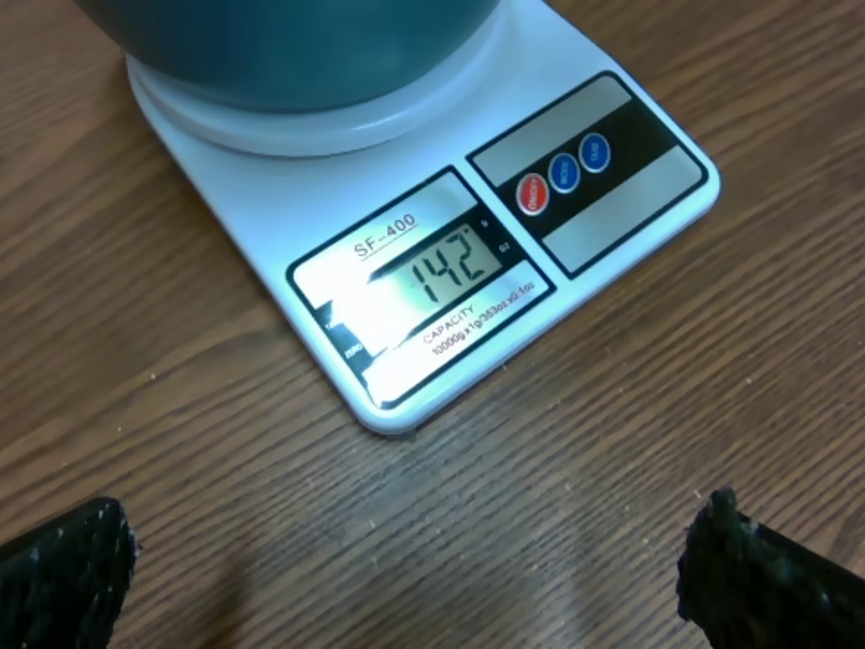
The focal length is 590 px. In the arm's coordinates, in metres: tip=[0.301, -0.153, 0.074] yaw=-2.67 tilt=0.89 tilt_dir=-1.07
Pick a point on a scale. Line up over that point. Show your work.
Scale: pixel (438, 210)
Spot straight below the gripper: (423, 560)
Offset right in the image ≈ 0.005 m
Offset up in the image ≈ 0.105 m
Image right, in the arm's axes = (cos(yaw), sin(yaw)) = (cos(-2.67), sin(-2.67)) = (-0.891, -0.454)
Image up, in the arm's axes = (-sin(yaw), cos(yaw)) = (0.454, -0.891)
Move = offset right × image right + offset up × image up = 0.005 × (-0.891, -0.454) + 0.105 × (0.454, -0.891) = (0.043, -0.096) m
New position = tip + move = (0.301, -0.153) + (0.043, -0.096) = (0.344, -0.249) m
Distance to move = √(0.043² + (-0.096)²) = 0.105 m
Already lined up (within 0.02 m)? 0.105 ≥ 0.02, so no
